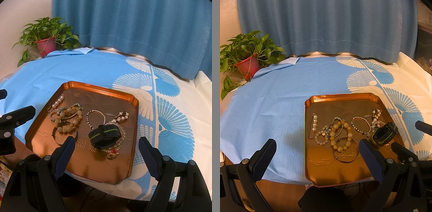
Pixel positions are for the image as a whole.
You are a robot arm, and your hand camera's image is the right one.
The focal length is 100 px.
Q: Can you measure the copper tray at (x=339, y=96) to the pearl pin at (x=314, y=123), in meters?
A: Approximately 0.130 meters.
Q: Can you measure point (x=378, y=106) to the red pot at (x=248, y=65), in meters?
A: Approximately 0.628 meters.
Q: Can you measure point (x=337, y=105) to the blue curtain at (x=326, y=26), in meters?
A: Approximately 0.518 meters.
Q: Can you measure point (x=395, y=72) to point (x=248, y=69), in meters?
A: Approximately 0.886 meters.
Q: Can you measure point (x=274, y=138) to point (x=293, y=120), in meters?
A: Approximately 0.076 meters.
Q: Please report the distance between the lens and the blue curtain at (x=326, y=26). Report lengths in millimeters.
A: Depth: 478 millimeters.
